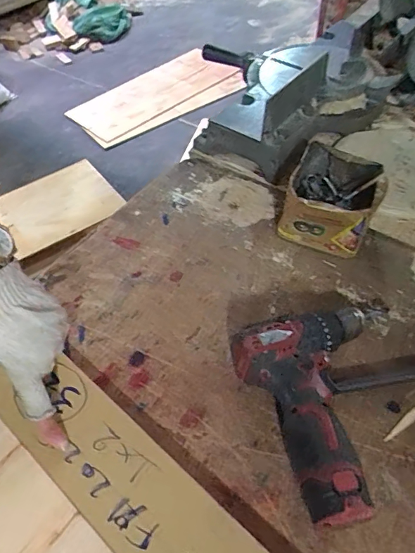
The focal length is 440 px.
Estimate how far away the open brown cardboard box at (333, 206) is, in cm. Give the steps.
Edge pixels: (351, 154), (312, 248)
True size ≈ 13.7 cm
Size in the image = √((351 − 312)² + (248 − 154)²) = 102 px
Distance = focal length × true size / size in the image = 440 × 13.7 / 102 = 59.1 cm
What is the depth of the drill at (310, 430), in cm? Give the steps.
Edge pixels: (306, 313), (313, 524)
True size ≈ 20.6 cm
Size in the image = √((313 − 306)² + (524 − 313)²) = 211 px
Distance = focal length × true size / size in the image = 440 × 20.6 / 211 = 43.0 cm
